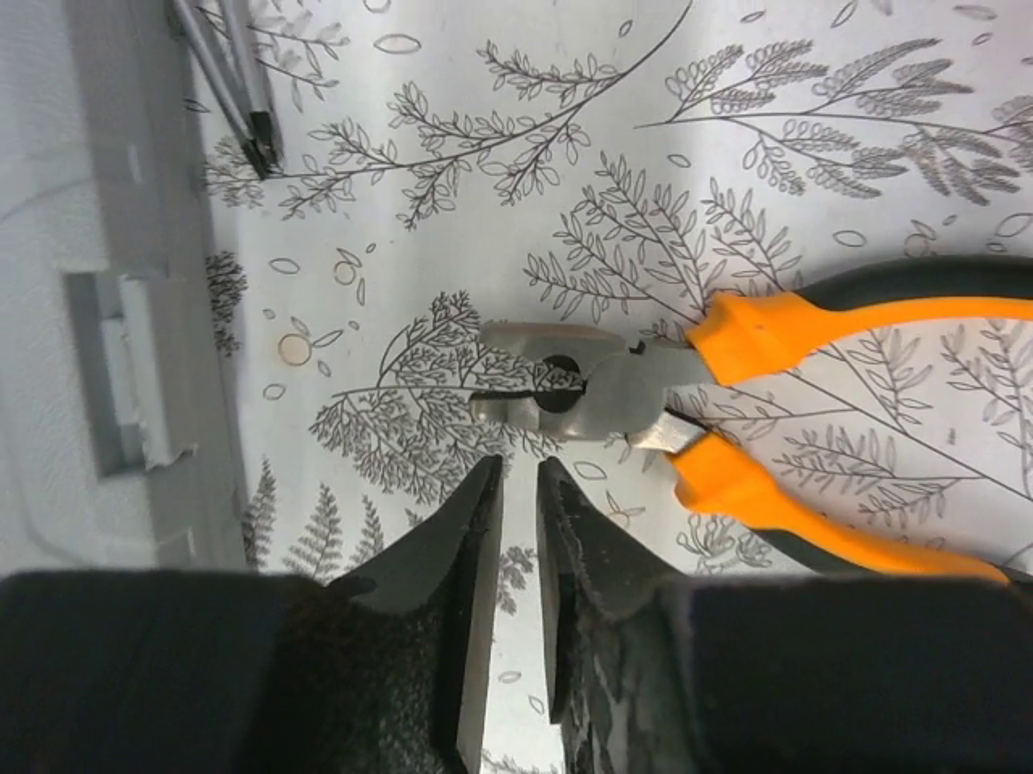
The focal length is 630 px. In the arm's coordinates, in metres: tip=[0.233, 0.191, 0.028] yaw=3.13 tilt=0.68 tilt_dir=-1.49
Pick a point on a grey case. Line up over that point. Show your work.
Grey case: pixel (117, 450)
Where the gripper would land: (527, 444)
Error right in the image ≈ -0.087 m
Error up in the image ≈ 0.009 m
Image right, in the arm's axes = (cos(yaw), sin(yaw)) = (cos(3.13), sin(3.13)) = (-1.000, 0.012)
Image up, in the arm's axes = (-sin(yaw), cos(yaw)) = (-0.012, -1.000)
Move = error right × image right + error up × image up = -0.087 × (-1.000, 0.012) + 0.009 × (-0.012, -1.000) = (0.087, -0.010) m
Target = tip + move = (0.233, 0.191) + (0.087, -0.010) = (0.320, 0.181) m
Length of the move = √(0.087² + (-0.010)²) = 0.088 m
Lined up to begin with (within 0.02 m)? 0.088 ≥ 0.02, so no
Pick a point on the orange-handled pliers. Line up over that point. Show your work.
Orange-handled pliers: pixel (751, 337)
Where the gripper would land: (527, 444)
Error right in the image ≈ 0.053 m
Error up in the image ≈ 0.032 m
Image right, in the arm's axes = (cos(yaw), sin(yaw)) = (cos(3.13), sin(3.13)) = (-1.000, 0.012)
Image up, in the arm's axes = (-sin(yaw), cos(yaw)) = (-0.012, -1.000)
Move = error right × image right + error up × image up = 0.053 × (-1.000, 0.012) + 0.032 × (-0.012, -1.000) = (-0.053, -0.031) m
Target = tip + move = (0.233, 0.191) + (-0.053, -0.031) = (0.180, 0.160) m
Length of the move = √((-0.053)² + (-0.031)²) = 0.061 m
Lined up to begin with (within 0.02 m)? 0.061 ≥ 0.02, so no
